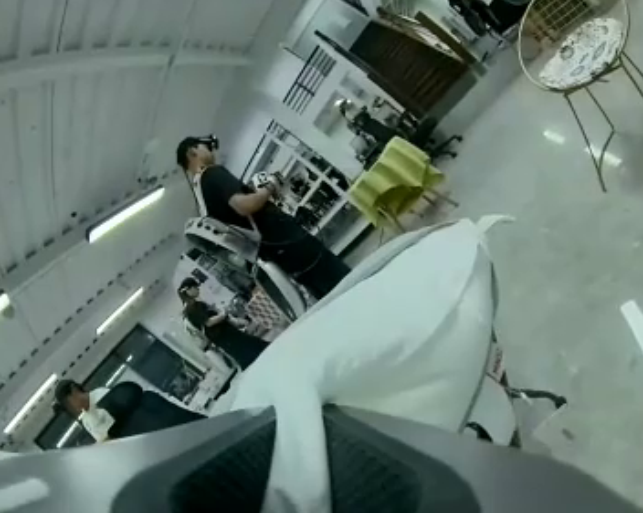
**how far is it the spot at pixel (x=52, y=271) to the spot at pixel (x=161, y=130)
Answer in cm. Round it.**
They're about 216 cm apart.

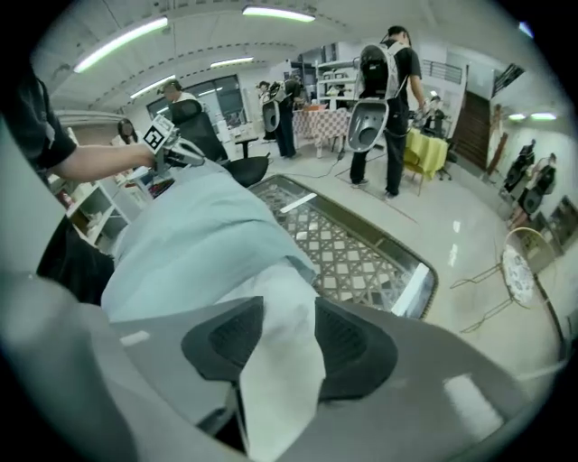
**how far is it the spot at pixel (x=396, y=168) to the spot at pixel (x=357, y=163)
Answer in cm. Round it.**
They're about 45 cm apart.

